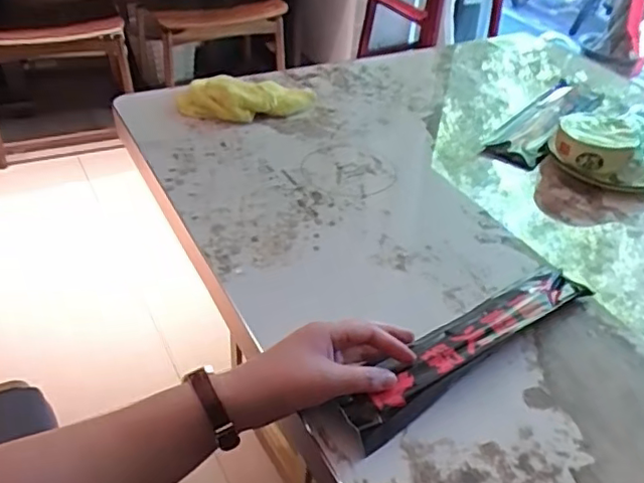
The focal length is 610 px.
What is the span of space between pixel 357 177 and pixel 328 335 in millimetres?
341

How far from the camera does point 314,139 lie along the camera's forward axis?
0.83 m

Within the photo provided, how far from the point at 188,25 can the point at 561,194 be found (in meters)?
1.68

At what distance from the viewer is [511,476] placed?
43.9 cm

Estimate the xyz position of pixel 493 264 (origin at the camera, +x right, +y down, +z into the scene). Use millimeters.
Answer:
(180, 24, 639)

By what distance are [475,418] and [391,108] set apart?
565 millimetres

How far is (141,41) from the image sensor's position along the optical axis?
2.46 meters

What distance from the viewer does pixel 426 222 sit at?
685mm

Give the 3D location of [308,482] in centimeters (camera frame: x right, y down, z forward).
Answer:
(-2.7, 48.6, 119.9)

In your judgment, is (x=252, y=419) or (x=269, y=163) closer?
(x=252, y=419)

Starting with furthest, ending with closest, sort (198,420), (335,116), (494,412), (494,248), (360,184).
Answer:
(335,116)
(360,184)
(494,248)
(494,412)
(198,420)

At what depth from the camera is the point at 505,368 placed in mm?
526

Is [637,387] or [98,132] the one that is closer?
[637,387]

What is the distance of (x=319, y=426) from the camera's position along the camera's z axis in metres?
0.46

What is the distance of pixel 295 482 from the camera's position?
121.7 centimetres

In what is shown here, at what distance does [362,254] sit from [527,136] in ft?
1.18

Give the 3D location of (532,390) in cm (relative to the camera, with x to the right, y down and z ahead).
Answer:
(17.8, 12.6, 50.7)

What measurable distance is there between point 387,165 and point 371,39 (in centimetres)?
212.8

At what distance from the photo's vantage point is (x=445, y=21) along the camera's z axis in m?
2.73

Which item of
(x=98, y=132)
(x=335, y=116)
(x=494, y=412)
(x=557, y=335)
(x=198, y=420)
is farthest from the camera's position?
(x=98, y=132)

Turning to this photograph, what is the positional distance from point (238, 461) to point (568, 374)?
87.1 cm

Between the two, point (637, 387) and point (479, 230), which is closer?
point (637, 387)

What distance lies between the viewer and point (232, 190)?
0.71 metres
